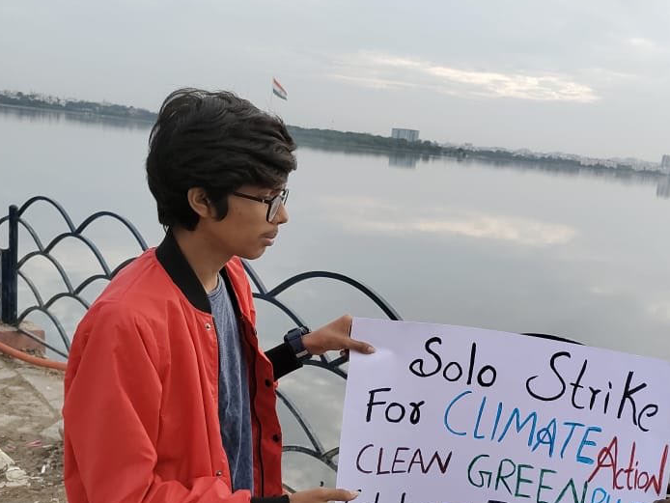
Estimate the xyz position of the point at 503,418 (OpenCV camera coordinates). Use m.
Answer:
(0.47, 0.47, 1.97)

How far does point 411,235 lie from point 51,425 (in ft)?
113

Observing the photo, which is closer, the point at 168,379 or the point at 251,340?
the point at 168,379

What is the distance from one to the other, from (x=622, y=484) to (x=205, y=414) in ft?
3.52

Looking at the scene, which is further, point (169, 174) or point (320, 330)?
point (320, 330)

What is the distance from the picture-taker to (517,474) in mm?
1957

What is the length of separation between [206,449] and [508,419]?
0.87 meters

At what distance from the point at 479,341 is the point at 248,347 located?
63 centimetres

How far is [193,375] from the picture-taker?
1.51 meters

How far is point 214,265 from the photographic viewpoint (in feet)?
5.66

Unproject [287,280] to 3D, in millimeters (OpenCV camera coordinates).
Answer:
(-246, 157, 3849)

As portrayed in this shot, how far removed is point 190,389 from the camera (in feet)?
4.93

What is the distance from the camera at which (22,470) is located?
4144 millimetres

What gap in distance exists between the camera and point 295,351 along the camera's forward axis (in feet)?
6.95

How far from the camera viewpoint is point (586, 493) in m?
1.85

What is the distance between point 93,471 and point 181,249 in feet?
1.66

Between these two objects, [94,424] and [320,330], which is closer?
[94,424]

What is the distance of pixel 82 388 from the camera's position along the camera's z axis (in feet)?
4.70

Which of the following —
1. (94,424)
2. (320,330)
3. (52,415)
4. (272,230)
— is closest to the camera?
(94,424)

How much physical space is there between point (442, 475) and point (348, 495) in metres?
0.48

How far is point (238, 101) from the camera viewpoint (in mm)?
1667

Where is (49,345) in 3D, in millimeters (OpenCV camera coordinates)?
(-2278, 766, 6031)

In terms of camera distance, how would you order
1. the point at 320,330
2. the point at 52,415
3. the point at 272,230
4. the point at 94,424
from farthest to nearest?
1. the point at 52,415
2. the point at 320,330
3. the point at 272,230
4. the point at 94,424
